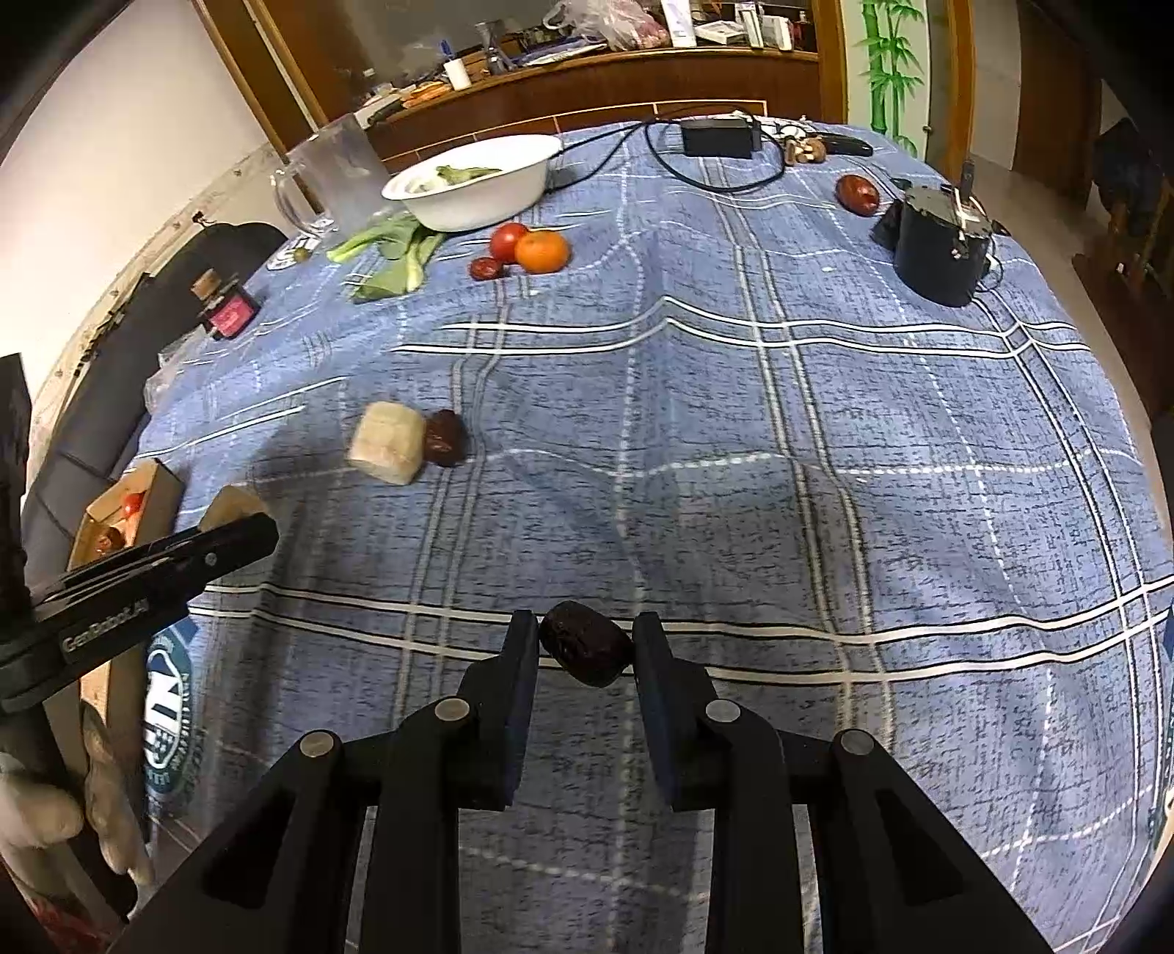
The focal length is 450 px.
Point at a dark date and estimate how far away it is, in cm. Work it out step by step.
Position in the image: (585, 650)
Edge pixels: (549, 611), (622, 674)
Apparent span = √((622 − 549)² + (674 − 611)²) = 96 px
True span ≈ 2.6 cm
Distance = focal length × true span ÷ apparent span = 450 × 2.6 ÷ 96 = 12.2 cm
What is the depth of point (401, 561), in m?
0.18
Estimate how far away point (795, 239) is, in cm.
22.4
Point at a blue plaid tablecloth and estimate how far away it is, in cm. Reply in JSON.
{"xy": [808, 412], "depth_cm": 16.8}
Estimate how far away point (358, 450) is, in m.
0.18
